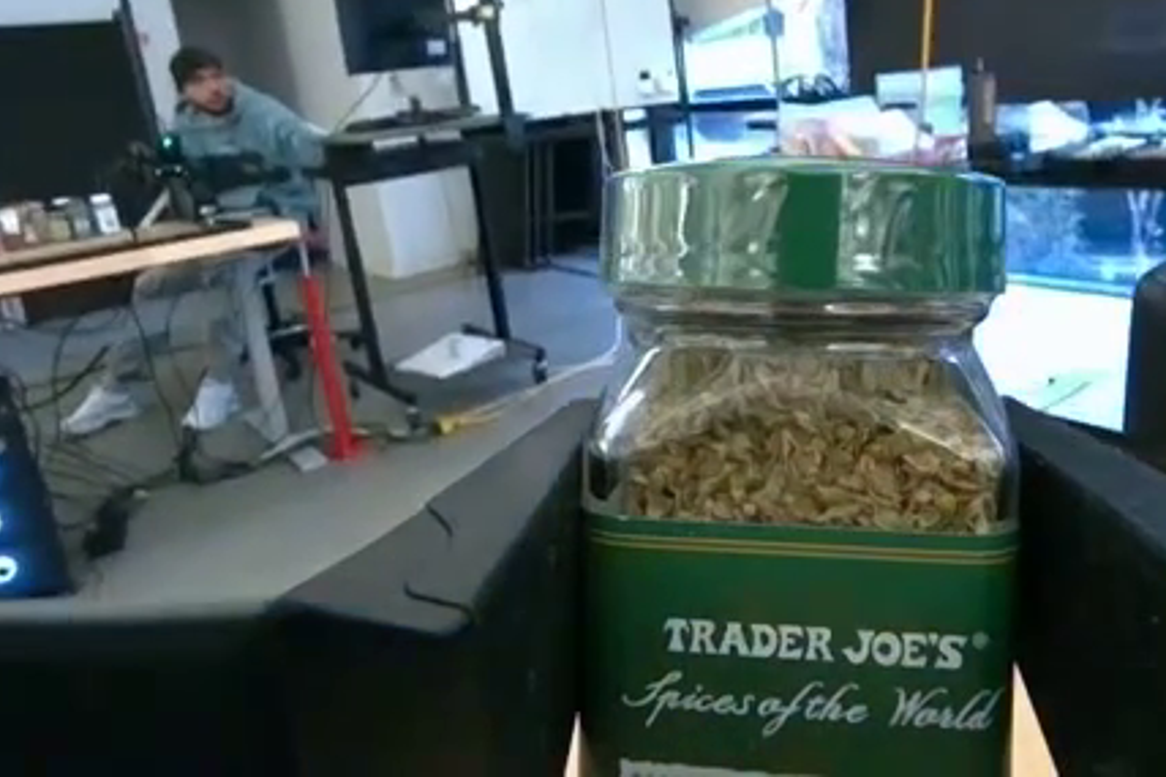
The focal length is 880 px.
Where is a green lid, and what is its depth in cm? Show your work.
Location: (761, 222)
Opposite edges: (610, 220), (1004, 232)
Size in the image = sqrt((1004 - 610)^2 + (232 - 220)^2) = 394 px
Actual size: about 4.1 cm
Distance = focal length * actual size / size in the image = 880 * 4.1 / 394 = 9.2 cm
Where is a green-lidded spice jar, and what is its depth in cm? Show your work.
Location: (802, 462)
Opposite edges: (590, 466), (1014, 471)
Size in the image = sqrt((1014 - 590)^2 + (471 - 466)^2) = 424 px
Actual size: about 4.1 cm
Distance = focal length * actual size / size in the image = 880 * 4.1 / 424 = 8.5 cm
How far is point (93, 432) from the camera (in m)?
2.639
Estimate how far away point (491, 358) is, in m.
3.313
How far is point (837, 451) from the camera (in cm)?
8.2
